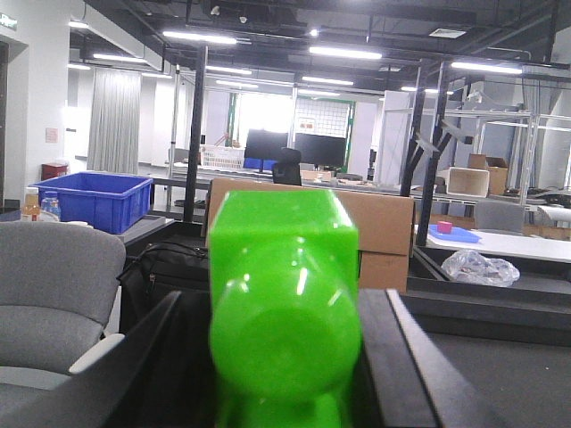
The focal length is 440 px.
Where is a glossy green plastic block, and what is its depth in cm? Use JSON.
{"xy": [286, 329], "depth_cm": 7.4}
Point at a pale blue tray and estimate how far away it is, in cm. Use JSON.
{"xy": [460, 235], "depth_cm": 228.1}
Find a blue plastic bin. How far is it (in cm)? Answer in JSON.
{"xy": [110, 201], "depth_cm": 153.0}
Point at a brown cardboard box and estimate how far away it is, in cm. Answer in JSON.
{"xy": [384, 271], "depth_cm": 98.4}
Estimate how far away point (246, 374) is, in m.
0.077
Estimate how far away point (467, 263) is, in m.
1.678
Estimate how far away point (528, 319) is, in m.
0.965
